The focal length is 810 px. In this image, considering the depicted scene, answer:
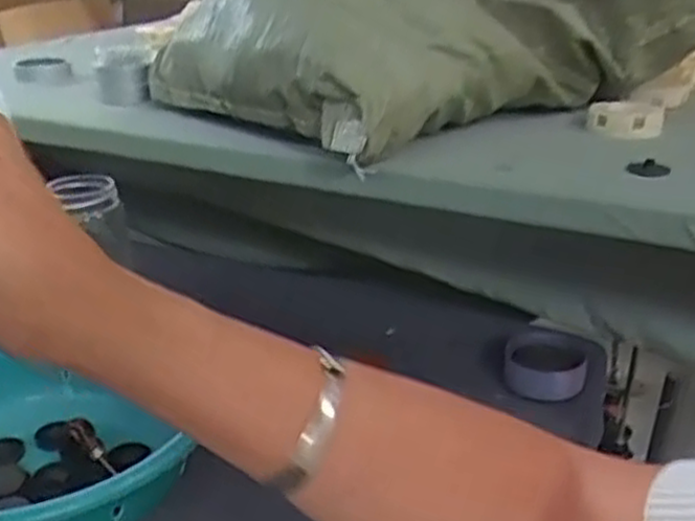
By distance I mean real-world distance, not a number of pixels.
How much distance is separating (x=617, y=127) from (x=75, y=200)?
0.497 meters

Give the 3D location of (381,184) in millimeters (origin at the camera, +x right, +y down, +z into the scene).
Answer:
(27, -60, 652)

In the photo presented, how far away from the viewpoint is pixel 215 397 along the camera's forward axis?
30.4cm

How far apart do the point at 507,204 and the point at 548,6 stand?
10.17 inches

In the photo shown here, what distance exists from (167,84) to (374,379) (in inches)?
22.61

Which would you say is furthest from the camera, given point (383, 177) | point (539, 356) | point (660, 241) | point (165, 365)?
point (539, 356)

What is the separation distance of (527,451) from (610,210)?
29.8 centimetres

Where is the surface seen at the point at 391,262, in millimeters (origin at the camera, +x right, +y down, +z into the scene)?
(45, 2, 835)

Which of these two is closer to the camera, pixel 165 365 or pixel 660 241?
pixel 165 365

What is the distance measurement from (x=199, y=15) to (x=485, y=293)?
37.7 centimetres

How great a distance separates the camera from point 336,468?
321 millimetres

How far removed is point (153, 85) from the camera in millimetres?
844

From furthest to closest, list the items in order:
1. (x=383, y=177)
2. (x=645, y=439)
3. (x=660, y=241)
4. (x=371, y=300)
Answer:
(x=645, y=439)
(x=371, y=300)
(x=383, y=177)
(x=660, y=241)

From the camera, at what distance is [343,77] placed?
2.305ft

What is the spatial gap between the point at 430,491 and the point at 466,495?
0.014 meters

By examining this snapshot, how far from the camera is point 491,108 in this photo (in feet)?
2.499

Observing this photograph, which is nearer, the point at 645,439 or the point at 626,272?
the point at 626,272

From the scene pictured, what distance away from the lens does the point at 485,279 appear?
2.569ft

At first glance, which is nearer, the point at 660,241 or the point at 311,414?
the point at 311,414

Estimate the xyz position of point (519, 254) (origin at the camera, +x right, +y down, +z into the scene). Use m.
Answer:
(0.144, -0.004, 0.686)

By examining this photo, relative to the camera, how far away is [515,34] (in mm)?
765

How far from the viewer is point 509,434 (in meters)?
0.335

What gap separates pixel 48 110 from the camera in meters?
1.067
